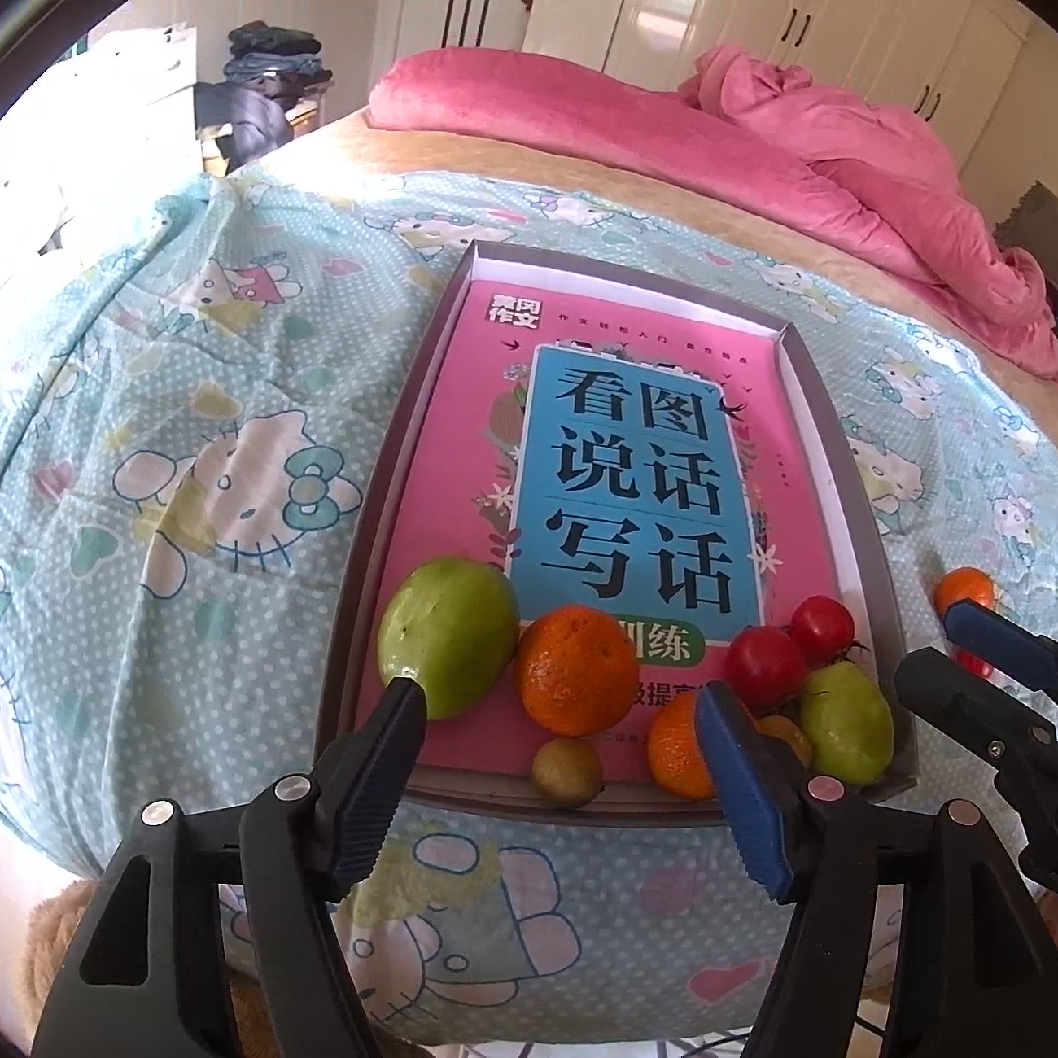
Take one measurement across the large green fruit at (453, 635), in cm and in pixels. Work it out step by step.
Physical span ~ 4.0 cm
Edges: (396, 591), (501, 672)
Span in pixels = sqrt((501 - 396)**2 + (672 - 591)**2) = 133 px
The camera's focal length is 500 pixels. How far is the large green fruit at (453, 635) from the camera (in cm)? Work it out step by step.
Depth = focal length * physical span / span in pixels = 500 * 4.0 / 133 = 15.0 cm
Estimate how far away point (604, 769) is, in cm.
16.5
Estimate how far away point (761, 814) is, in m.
0.072
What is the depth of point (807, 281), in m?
0.441
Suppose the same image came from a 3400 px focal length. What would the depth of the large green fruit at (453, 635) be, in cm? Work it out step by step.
Depth = focal length * physical span / span in pixels = 3400 * 4.0 / 133 = 102.3 cm
